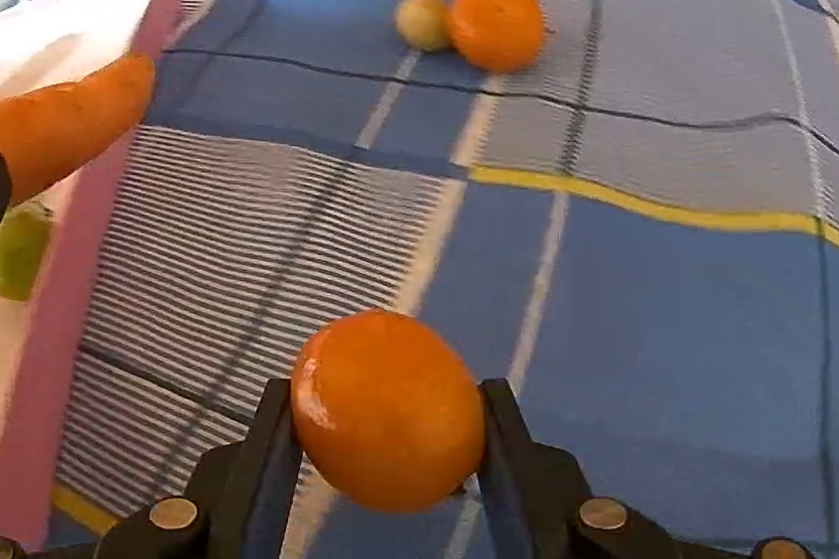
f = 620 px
> If they were exactly equal in size, which would fill less of the frame: the small yellow fruit at (424, 15) or the orange at (385, 401)?
the small yellow fruit
> Would a line sliding down from the top of the photo reach the orange at (385, 401) before the small yellow fruit at (424, 15)?
no
